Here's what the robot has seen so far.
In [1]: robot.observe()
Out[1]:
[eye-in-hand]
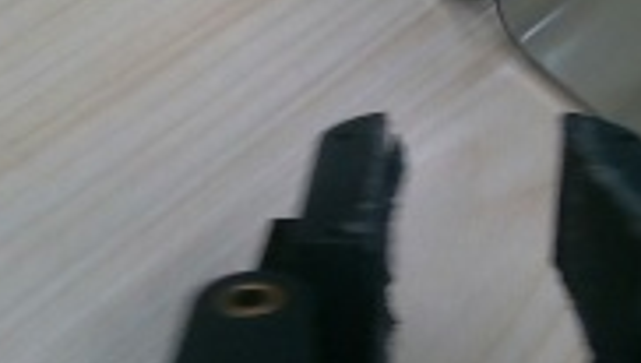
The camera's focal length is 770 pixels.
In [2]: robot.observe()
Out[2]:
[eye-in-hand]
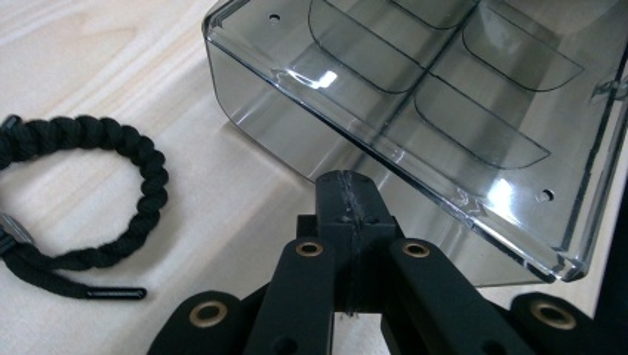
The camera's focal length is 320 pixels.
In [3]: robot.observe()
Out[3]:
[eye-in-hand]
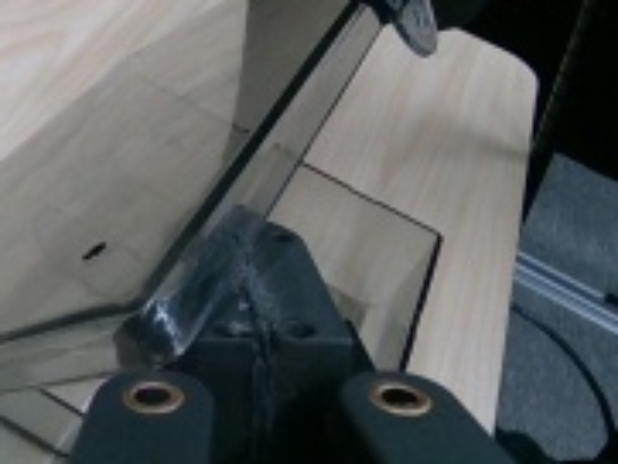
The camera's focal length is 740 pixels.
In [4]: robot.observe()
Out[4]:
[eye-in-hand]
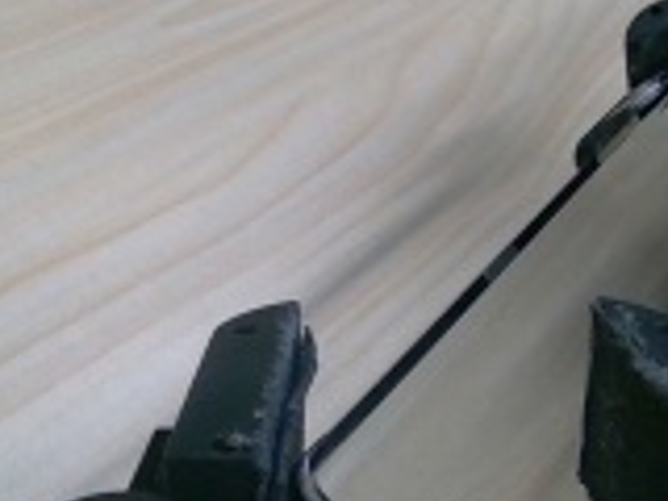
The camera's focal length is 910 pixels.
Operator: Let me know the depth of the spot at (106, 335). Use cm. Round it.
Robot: 20 cm.
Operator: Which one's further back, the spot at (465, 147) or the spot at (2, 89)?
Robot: The spot at (465, 147).
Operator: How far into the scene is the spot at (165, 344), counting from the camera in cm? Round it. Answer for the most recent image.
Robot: 20 cm.
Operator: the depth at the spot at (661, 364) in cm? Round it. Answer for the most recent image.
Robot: 8 cm.
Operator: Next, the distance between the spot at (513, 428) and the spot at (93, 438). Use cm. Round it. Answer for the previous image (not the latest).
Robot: 119 cm.
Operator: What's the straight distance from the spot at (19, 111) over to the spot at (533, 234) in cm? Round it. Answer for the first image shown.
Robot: 11 cm.
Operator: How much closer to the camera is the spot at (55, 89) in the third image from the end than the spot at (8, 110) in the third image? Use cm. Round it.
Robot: 16 cm.
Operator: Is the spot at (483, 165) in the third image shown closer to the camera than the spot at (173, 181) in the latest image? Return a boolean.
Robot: False
